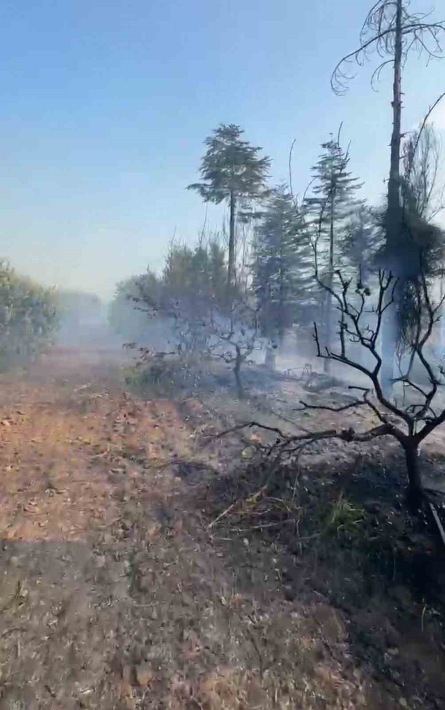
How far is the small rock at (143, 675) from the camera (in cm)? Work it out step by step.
Edges: (144, 662), (144, 685)
Physical size ≈ 14.8 cm
Size in pixels = 685 − 662 = 23 px
Focal length ≈ 380 px
Distance = focal length × physical size / size in pixels = 380 × 14.8 / 23 = 244.5 cm
